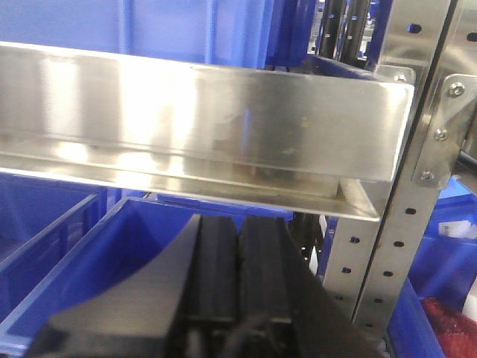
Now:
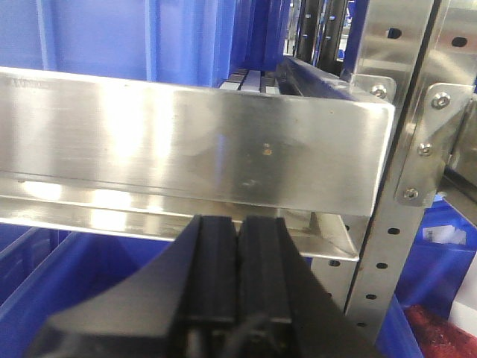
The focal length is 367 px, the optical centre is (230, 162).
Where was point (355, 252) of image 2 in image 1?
[377, 215]
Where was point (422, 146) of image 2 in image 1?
[439, 132]
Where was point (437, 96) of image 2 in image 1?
[453, 86]
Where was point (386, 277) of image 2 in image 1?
[402, 256]
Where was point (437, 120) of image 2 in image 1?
[453, 108]
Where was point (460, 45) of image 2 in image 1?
[474, 40]
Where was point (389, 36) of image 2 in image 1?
[410, 31]
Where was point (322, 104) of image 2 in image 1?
[352, 85]
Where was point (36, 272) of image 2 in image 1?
[75, 250]
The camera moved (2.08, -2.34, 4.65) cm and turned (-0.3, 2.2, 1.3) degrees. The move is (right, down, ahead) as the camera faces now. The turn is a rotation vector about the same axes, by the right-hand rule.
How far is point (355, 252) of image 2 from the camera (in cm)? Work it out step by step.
Same point in image 1: (377, 215)
Lens distortion: small
With the camera's turn undone = (377, 215) rotated by (0.3, -2.2, -1.3) degrees = (362, 209)
Parallax in y = 209 - 252 = -43 px
Pixels from centre = 209 - 162 = 47 px
Depth = (focal length * move down - pixels from centre * move ahead) / parallax = (367 * (-2.34) - 47 * 4.65) / (-43) = (-858.78 - 218.55) / (-43) = -1077.33 / (-43) = 25.1 cm
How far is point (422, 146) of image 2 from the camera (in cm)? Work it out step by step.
Same point in image 1: (439, 132)
Lens distortion: small
With the camera's turn undone = (439, 132) rotated by (0.3, -2.2, -1.3) degrees = (420, 126)
Parallax in y = 126 - 146 = -20 px
Pixels from centre = 126 - 162 = -36 px
Depth = (focal length * move down - pixels from centre * move ahead) / parallax = (367 * (-2.34) - (-36) * 4.65) / (-20) = (-858.78 - (-167.4)) / (-20) = -691.38 / (-20) = 34.6 cm
